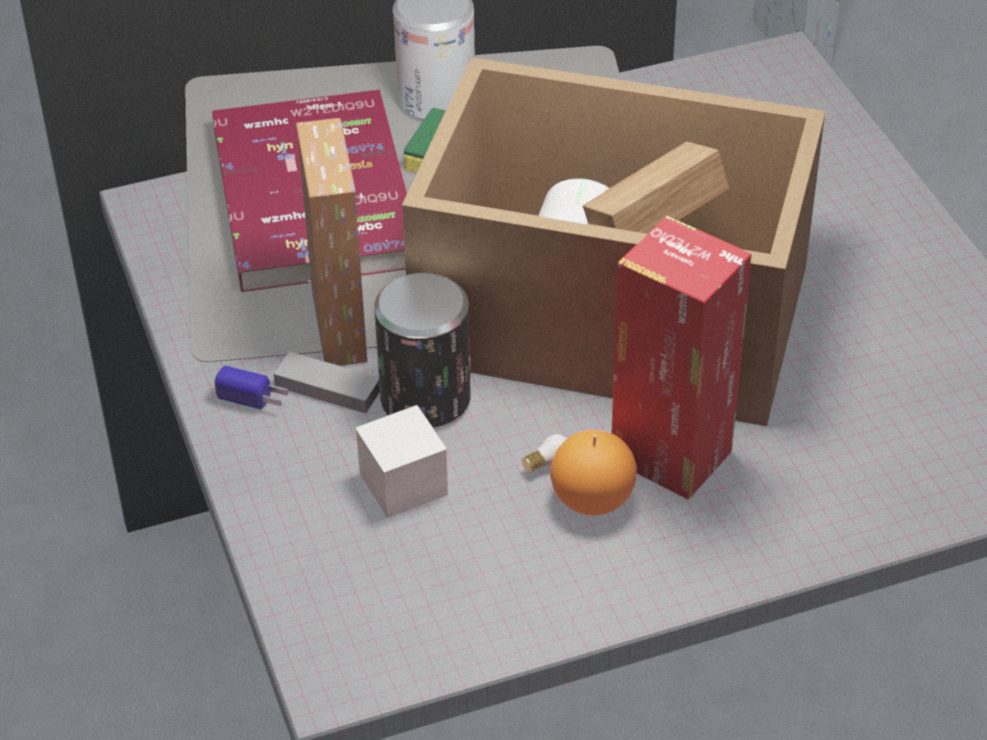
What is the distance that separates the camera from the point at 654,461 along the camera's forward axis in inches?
64.31

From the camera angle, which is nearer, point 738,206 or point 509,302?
point 509,302

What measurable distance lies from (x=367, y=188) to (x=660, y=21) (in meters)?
0.677

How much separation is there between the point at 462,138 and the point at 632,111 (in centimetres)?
14.4

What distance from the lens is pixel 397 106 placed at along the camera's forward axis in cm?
200.1

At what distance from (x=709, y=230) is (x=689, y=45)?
168.1cm

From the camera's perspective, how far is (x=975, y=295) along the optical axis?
1.803 metres

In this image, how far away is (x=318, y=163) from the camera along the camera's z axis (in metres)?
1.645

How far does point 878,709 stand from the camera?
97.55 inches

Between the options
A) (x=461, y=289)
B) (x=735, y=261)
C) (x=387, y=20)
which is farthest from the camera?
(x=387, y=20)

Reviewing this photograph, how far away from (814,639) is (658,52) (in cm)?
73.4

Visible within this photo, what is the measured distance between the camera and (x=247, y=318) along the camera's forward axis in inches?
70.46

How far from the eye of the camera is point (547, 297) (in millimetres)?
1657

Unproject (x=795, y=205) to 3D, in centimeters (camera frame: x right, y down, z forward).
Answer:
(23.4, -12.8, 162.6)

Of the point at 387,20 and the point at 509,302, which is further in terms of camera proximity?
the point at 387,20

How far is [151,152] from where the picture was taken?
2.303 m

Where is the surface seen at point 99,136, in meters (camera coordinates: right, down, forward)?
(-0.426, -0.252, 2.265)

